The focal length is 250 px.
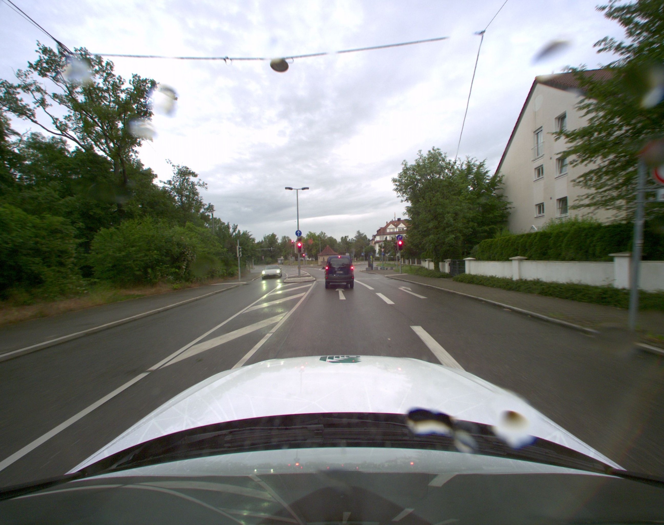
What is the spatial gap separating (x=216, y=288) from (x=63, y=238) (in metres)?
7.49

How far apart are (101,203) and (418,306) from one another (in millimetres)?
30888

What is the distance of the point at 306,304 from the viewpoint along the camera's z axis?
8728 mm

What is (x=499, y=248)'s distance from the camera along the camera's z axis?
1303cm

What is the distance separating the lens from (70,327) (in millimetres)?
6900

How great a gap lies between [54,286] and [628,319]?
62.7 feet

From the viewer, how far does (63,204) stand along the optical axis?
39.3 ft

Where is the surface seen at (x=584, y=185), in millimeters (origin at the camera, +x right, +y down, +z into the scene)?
(8817, -2624, 8821)

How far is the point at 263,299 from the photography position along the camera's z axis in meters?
10.8

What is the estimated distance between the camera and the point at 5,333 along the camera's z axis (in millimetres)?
6727

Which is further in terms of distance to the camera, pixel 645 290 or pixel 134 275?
pixel 134 275

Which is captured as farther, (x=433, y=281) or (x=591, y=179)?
(x=433, y=281)

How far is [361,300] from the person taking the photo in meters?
9.66

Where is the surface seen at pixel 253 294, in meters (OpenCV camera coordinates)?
(-4.31, 1.70, 12.86)

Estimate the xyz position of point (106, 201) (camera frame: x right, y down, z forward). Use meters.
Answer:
(-22.75, -5.83, 24.61)

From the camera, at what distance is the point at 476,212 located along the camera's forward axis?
68.2ft

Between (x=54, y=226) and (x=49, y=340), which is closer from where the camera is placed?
(x=49, y=340)

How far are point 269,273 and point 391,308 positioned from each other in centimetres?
1964

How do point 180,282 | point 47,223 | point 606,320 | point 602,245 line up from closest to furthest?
point 606,320
point 602,245
point 47,223
point 180,282

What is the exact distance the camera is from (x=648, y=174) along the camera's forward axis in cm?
434

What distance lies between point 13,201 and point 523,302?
20735 mm

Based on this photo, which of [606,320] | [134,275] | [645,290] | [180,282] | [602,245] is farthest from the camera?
[180,282]

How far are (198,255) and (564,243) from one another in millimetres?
22633
